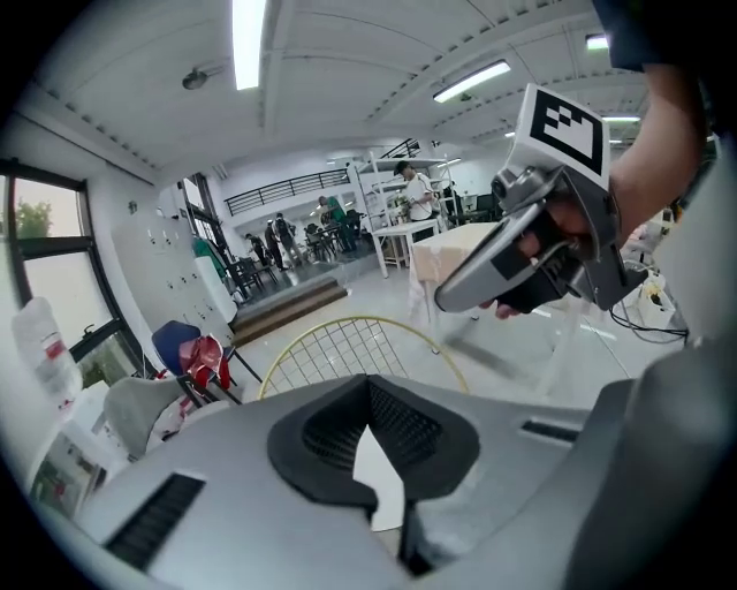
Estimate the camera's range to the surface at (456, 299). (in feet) approximately 0.4ft
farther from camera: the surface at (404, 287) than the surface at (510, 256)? yes
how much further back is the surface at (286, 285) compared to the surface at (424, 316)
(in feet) approximately 6.7ft
